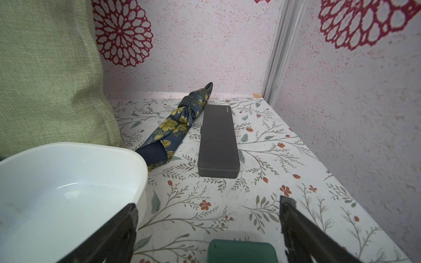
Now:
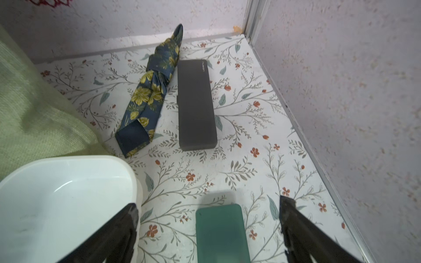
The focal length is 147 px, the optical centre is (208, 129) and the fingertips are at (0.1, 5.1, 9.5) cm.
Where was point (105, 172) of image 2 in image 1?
[115, 176]
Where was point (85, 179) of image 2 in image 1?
[90, 183]
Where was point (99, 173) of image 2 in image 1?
[107, 178]
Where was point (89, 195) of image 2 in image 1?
[85, 202]
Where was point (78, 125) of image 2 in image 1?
[111, 120]
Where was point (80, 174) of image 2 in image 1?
[88, 175]
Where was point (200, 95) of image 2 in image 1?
[224, 128]
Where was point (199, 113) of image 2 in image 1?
[222, 141]
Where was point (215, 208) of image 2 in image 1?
[236, 244]
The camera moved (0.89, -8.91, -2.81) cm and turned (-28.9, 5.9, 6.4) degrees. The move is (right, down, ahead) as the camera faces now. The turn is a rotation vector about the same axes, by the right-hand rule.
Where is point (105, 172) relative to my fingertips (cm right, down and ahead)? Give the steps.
In image 1: (115, 176)
Lens distortion: small
With the camera's turn undone = (115, 176) rotated by (28.9, -5.9, -6.4) degrees = (99, 112)
Shift in y = 112 - 172 = -60 px
Pixels from centre = 112 - 129 = -17 px
Depth = (focal length * move down - pixels from centre * move ahead) / shift = (147 * (-8.91) - (-17) * (-2.81)) / (-60) = (-1309.77 - 47.77) / (-60) = -1357.54 / (-60) = 22.6 cm
Right of the camera ~ -15.9 cm
Down from the camera ~ 6.3 cm
Offset = (right, down, depth) - fingertips = (-15.9, 6.3, 22.6) - (0.1, 5.1, 9.5) = (-16.0, 1.2, 13.1) cm
Is that point where the fingertips would close? no
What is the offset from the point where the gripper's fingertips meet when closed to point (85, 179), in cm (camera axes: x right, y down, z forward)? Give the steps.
In image 1: (90, 183)
Lens distortion: small
With the camera's turn undone = (90, 183) rotated by (28.9, -5.9, -6.4) degrees = (76, 122)
Shift in y = 122 - 179 = -57 px
Pixels from centre = 122 - 129 = -7 px
Depth = (focal length * move down - pixels from centre * move ahead) / shift = (147 * (-8.91) - (-7) * (-2.81)) / (-57) = (-1309.77 - 19.67) / (-57) = -1329.44 / (-57) = 23.3 cm
Right of the camera ~ -19.5 cm
Down from the camera ~ 7.5 cm
Offset = (right, down, depth) - fingertips = (-19.5, 7.5, 23.3) - (0.1, 5.1, 9.5) = (-19.6, 2.4, 13.8) cm
Is that point where the fingertips would close? no
